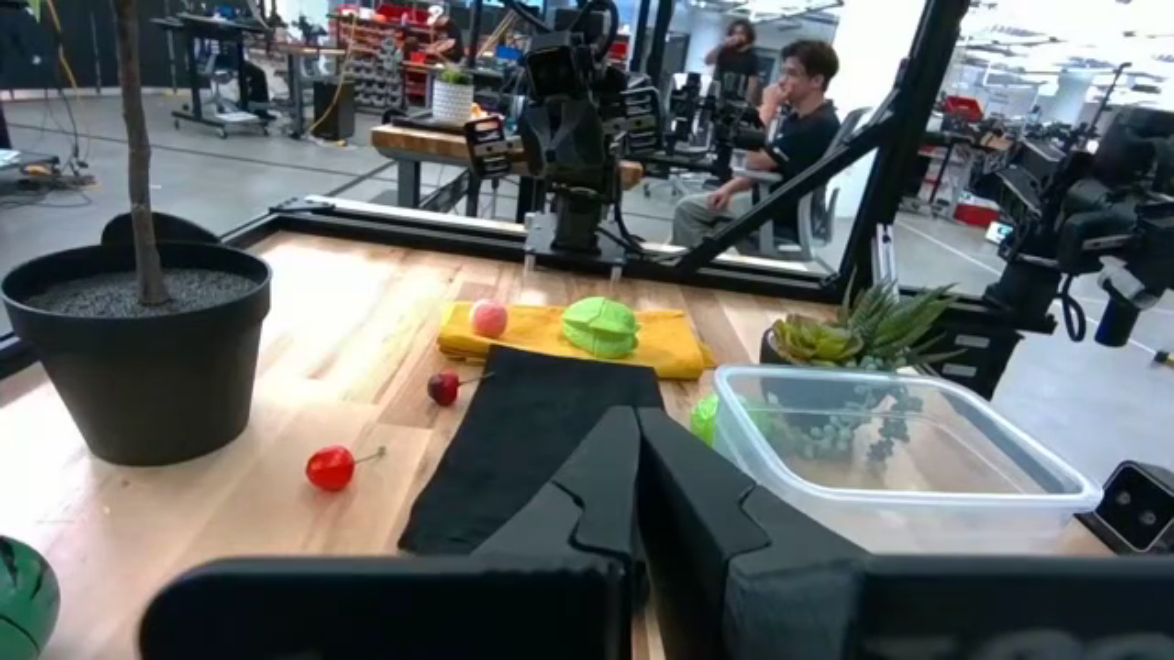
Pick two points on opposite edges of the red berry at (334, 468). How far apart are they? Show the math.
Real size ≈ 2.4 cm
Endpoints: (307, 468), (353, 468)
Size in the image = 353 − 307 = 46 px
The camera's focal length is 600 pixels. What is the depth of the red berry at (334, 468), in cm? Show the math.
Distance = focal length × real size ÷ size in the image = 600 × 2.4 ÷ 46 = 31.3 cm
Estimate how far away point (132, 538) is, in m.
0.28
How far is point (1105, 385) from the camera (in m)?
2.92
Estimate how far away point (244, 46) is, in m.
4.50
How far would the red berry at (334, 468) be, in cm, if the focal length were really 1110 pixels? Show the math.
Distance = focal length × real size ÷ size in the image = 1110 × 2.4 ÷ 46 = 57.9 cm
